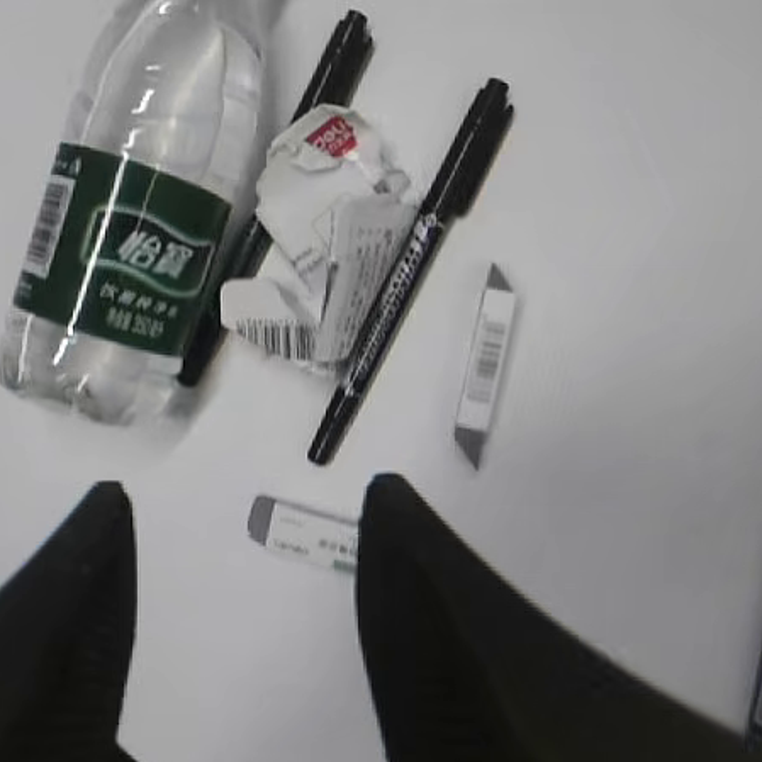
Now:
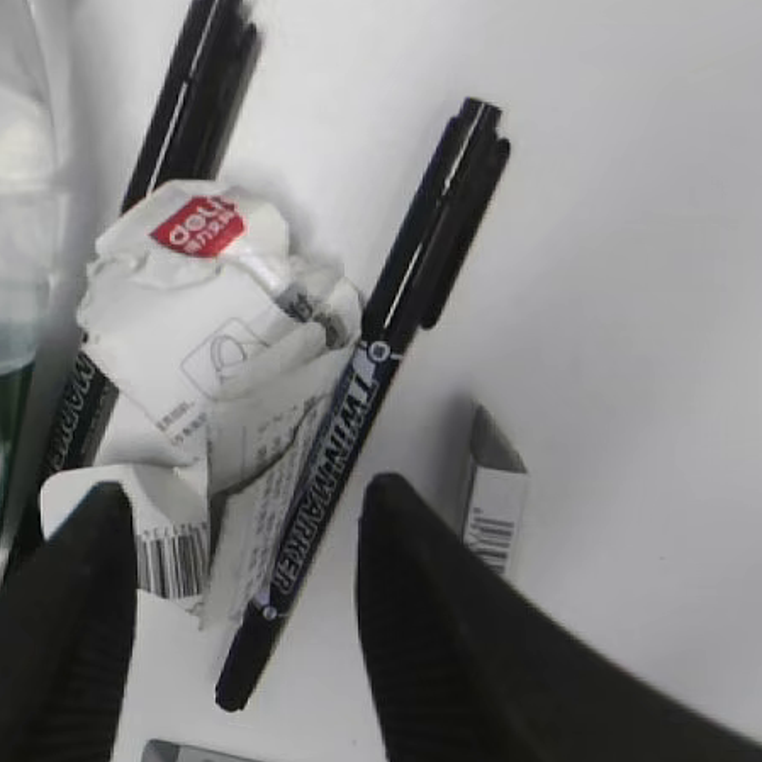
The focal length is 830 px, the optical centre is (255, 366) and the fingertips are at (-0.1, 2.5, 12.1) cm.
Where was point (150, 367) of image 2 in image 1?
[293, 221]
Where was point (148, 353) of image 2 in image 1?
[293, 212]
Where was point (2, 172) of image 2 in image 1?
[239, 81]
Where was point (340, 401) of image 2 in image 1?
[404, 252]
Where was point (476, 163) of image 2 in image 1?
[493, 113]
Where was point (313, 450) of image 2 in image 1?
[385, 284]
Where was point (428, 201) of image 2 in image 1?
[466, 131]
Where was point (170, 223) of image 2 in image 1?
[316, 133]
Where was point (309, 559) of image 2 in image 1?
[378, 357]
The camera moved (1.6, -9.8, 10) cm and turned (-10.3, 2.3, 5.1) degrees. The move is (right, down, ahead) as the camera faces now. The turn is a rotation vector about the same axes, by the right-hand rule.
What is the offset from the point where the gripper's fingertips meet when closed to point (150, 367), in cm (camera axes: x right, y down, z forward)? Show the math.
Match in image 1: (293, 221)
Lens distortion: small
Without the rotation = (293, 221) rotated by (10.3, -2.3, -5.1) degrees = (240, 59)
Shift in y = 59 − 367 = -308 px
Pixels from centre = 59 − 366 = -307 px
Depth = (focal length × move down − pixels from centre × move ahead) ÷ shift = (830 × (-9.8) − (-307) × 10) ÷ (-308) = (-8134 − (-3070)) ÷ (-308) = -5064 ÷ (-308) = 16.4 cm
Right of the camera = (x − centre x) × depth ÷ focal length = (150 − 255) × 16.4 ÷ 830 = -2.1 cm
Down from the camera = (y − centre y) × depth ÷ focal length = (367 − 366) × 16.4 ÷ 830 = 0.0 cm
Offset = (right, down, depth) − fingertips = (-2.1, 0.0, 16.4) − (-0.1, 2.5, 12.1) = (-2.0, -2.5, 4.3) cm
Is that point where the fingertips would close? no
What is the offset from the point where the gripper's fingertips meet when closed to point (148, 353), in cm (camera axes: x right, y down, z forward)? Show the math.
Match in image 1: (293, 212)
Lens distortion: small
Without the rotation = (293, 212) rotated by (10.3, -2.3, -5.1) degrees = (239, 49)
Shift in y = 49 − 353 = -304 px
Pixels from centre = 49 − 366 = -317 px
Depth = (focal length × move down − pixels from centre × move ahead) ÷ shift = (830 × (-9.8) − (-317) × 10) ÷ (-304) = (-8134 − (-3170)) ÷ (-304) = -4964 ÷ (-304) = 16.3 cm
Right of the camera = (x − centre x) × depth ÷ focal length = (148 − 255) × 16.3 ÷ 830 = -2.1 cm
Down from the camera = (y − centre y) × depth ÷ focal length = (353 − 366) × 16.3 ÷ 830 = -0.3 cm
Offset = (right, down, depth) − fingertips = (-2.1, -0.3, 16.3) − (-0.1, 2.5, 12.1) = (-2.0, -2.8, 4.2) cm
Is that point where the fingertips would close? no
